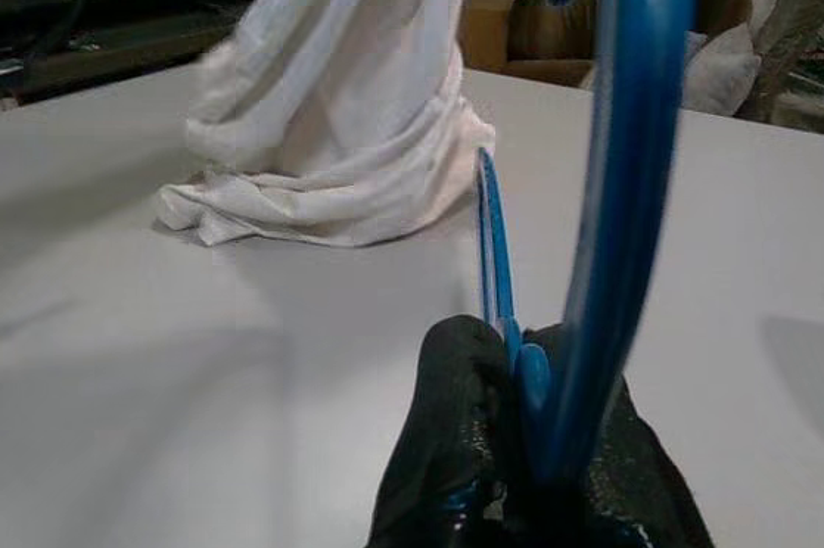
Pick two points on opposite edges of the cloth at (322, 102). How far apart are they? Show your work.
Actual size: about 16.8 cm
Opposite edges: (195, 102), (466, 102)
Apparent size = 466 - 195 = 271 px
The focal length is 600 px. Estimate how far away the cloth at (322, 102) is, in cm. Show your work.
Depth = focal length * actual size / apparent size = 600 * 16.8 / 271 = 37.2 cm
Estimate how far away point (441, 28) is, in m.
0.343
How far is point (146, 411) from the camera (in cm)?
26.0
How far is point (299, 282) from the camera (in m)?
0.346
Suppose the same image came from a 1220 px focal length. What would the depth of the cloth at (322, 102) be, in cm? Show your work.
Depth = focal length * actual size / apparent size = 1220 * 16.8 / 271 = 75.6 cm
